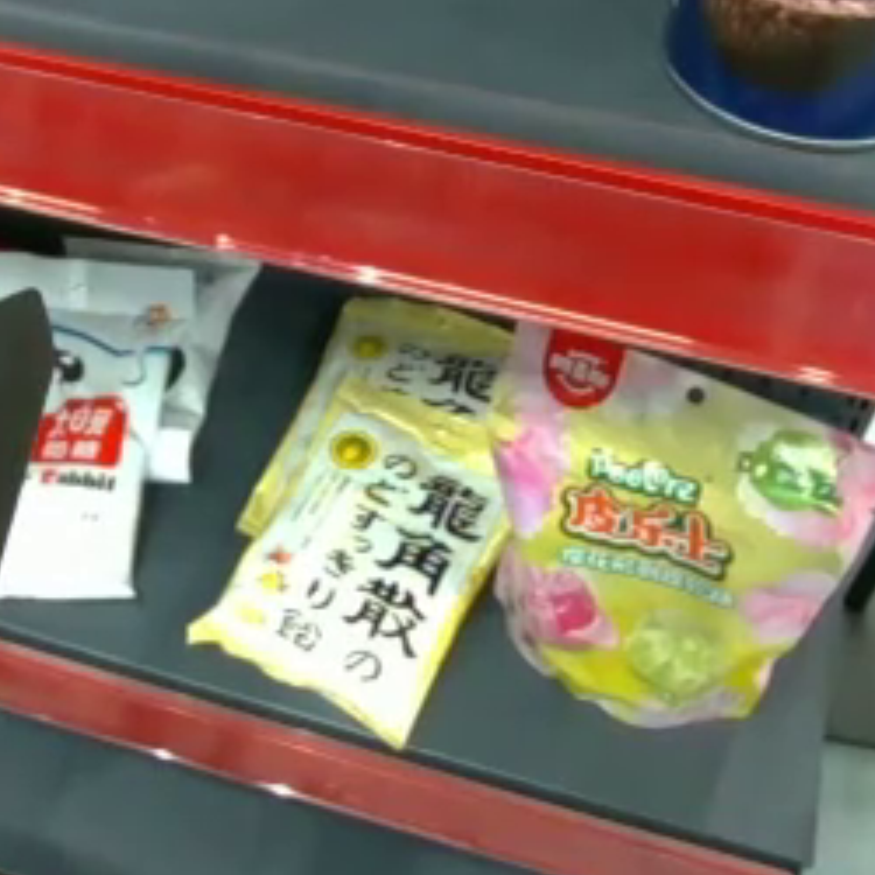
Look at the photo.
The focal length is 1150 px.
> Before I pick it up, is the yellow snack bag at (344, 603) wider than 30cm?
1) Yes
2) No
2
